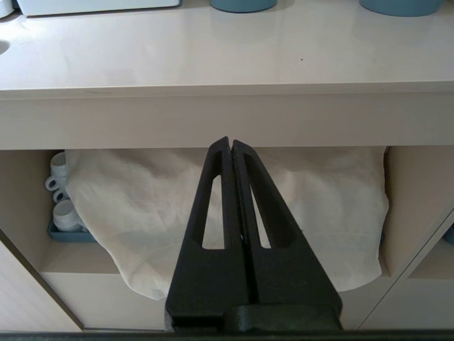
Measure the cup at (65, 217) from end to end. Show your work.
True size: about 7.7 cm
Edge pixels: (57, 203), (73, 231)
Size in pixels = sqrt((73 - 57)^2 + (231 - 203)^2) = 32 px
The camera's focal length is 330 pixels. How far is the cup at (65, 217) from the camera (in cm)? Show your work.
Distance from the camera = focal length * true size / size in pixels = 330 * 7.7 / 32 = 79.4 cm
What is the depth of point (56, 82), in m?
0.408
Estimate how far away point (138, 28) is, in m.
0.519
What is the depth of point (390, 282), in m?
0.714
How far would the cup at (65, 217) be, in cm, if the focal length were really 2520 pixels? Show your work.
Distance from the camera = focal length * true size / size in pixels = 2520 * 7.7 / 32 = 606.4 cm
